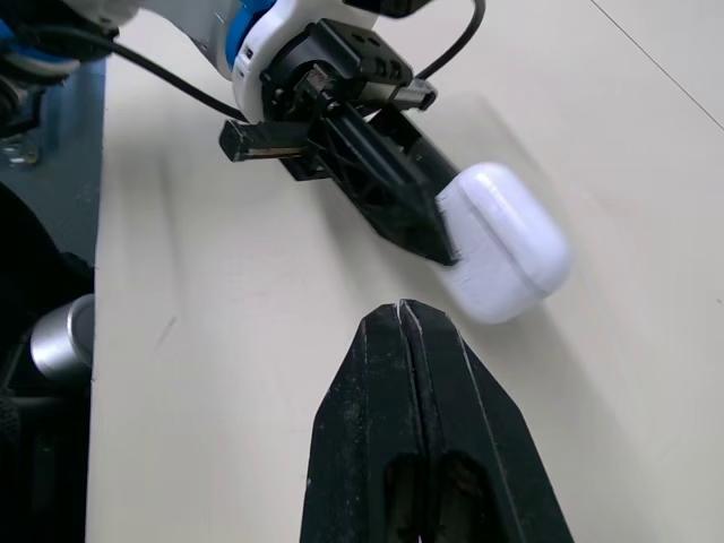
Range to the case? 137 mm or so.
The case: how wide? It's about 39 mm across.
